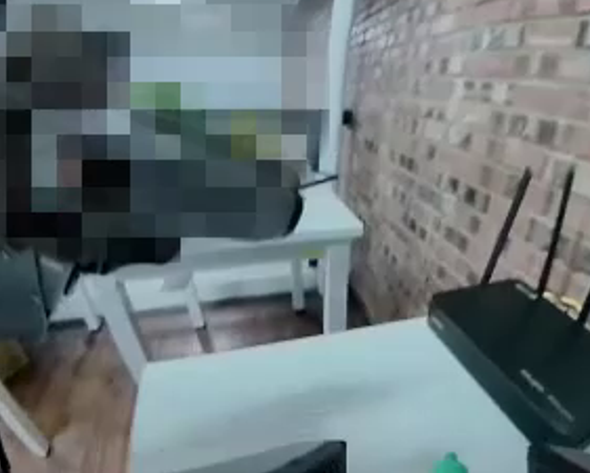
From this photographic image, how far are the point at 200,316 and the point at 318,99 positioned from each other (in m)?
1.992

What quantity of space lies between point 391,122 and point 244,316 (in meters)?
1.123

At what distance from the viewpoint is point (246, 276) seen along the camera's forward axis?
1767mm

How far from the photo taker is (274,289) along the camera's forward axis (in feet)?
5.842

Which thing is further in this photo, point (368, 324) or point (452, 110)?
point (368, 324)

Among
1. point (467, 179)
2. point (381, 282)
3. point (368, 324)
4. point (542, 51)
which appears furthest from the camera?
point (368, 324)

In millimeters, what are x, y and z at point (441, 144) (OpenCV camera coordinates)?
(363, -254, 767)

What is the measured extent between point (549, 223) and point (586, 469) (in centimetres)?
52.6

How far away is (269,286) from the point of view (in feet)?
5.802

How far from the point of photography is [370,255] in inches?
54.38

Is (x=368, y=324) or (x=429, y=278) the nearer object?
(x=429, y=278)

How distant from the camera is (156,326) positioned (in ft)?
5.299

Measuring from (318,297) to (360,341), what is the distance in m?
1.379

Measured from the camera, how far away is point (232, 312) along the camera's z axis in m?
1.671

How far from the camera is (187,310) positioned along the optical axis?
5.608ft

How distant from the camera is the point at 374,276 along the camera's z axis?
52.42 inches

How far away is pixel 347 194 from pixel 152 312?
3.855 feet

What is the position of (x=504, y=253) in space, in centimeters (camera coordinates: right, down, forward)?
(40.7, 2.5, 53.6)

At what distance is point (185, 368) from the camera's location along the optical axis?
0.349m

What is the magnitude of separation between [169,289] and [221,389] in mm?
1501

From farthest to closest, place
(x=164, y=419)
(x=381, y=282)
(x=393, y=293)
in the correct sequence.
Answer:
(x=381, y=282), (x=393, y=293), (x=164, y=419)

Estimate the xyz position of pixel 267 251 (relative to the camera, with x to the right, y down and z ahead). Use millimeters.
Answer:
(-57, 30, 697)

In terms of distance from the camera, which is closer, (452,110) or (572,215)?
(572,215)
